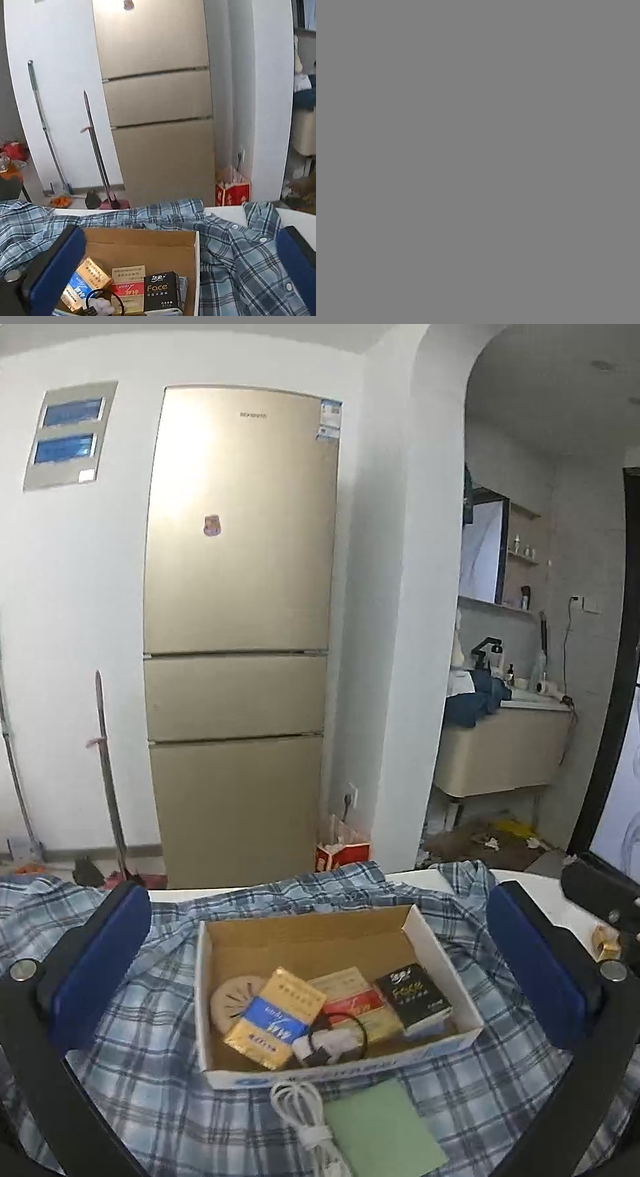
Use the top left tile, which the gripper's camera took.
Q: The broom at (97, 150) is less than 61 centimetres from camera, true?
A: No
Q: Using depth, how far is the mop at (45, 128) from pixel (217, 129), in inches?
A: About 53.1 inches
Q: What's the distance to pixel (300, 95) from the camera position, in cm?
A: About 109.9 centimetres
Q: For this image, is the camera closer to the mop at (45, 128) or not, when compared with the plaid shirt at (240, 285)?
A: No
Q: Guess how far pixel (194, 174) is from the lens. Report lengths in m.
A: About 1.259 metres
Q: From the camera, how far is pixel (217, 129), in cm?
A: About 169.8 centimetres
